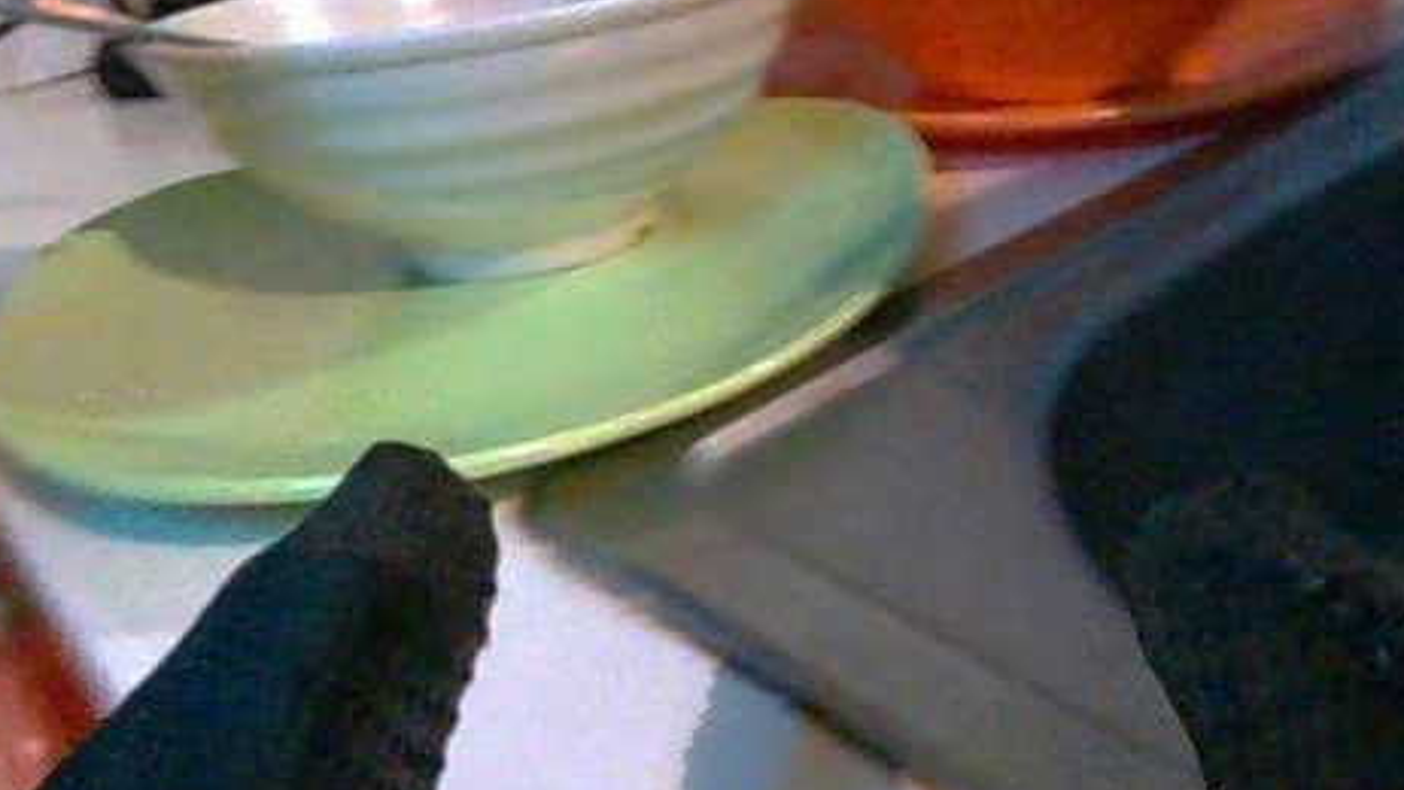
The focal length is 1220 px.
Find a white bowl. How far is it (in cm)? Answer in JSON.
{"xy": [493, 104], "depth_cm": 22.9}
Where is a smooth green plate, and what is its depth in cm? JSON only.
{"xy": [211, 344], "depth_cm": 26.8}
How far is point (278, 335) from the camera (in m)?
0.270
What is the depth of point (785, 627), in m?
0.161
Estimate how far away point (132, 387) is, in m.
0.250
